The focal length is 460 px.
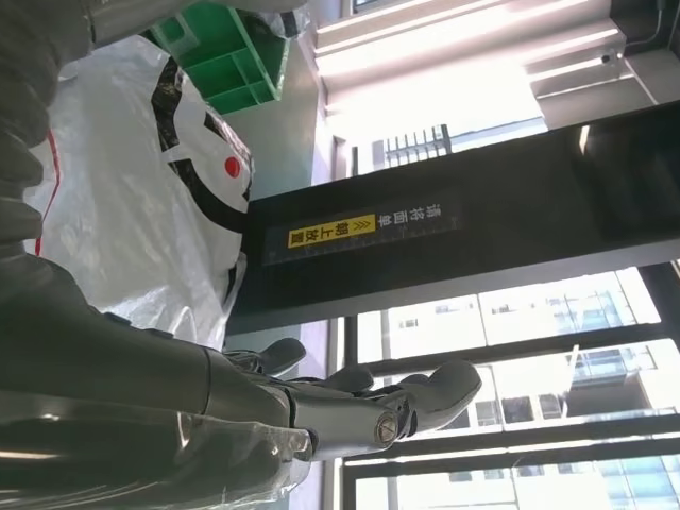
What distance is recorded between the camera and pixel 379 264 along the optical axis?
0.41m

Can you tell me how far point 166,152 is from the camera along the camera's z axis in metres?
0.36

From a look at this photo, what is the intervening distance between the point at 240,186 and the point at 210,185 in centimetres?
4.5

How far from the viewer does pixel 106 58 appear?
1.074 feet

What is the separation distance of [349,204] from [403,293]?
11.3 cm

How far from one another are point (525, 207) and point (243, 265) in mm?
262

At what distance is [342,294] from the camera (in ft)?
1.32

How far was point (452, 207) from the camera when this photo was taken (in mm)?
414

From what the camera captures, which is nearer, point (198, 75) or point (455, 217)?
point (455, 217)

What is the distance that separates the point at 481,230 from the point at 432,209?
1.98 inches

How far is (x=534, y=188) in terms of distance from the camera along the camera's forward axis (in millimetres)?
397

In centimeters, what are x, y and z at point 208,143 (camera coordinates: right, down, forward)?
(-11.4, -9.7, 40.4)

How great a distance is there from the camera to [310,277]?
1.383 ft

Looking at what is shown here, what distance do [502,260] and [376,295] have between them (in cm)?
10.9

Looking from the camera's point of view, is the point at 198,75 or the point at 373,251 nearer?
the point at 373,251

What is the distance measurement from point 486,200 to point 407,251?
3.34 inches

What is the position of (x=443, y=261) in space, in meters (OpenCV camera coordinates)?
(0.089, 0.006, 0.389)

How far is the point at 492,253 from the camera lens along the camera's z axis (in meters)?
0.38

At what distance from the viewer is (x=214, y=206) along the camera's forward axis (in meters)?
0.40

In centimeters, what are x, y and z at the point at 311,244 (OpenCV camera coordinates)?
(-2.6, -1.0, 44.2)
